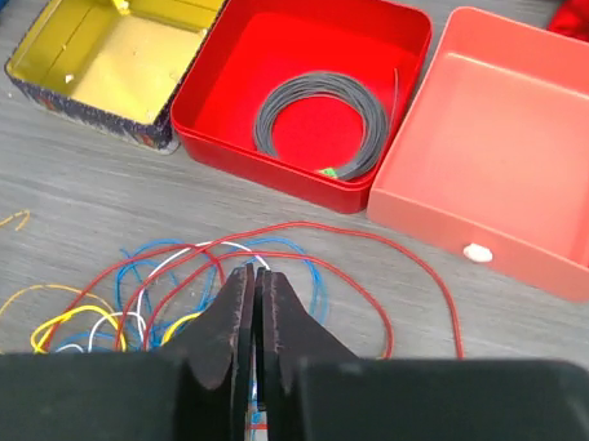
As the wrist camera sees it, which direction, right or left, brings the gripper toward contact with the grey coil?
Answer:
right
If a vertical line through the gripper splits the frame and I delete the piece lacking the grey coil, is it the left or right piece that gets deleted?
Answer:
left
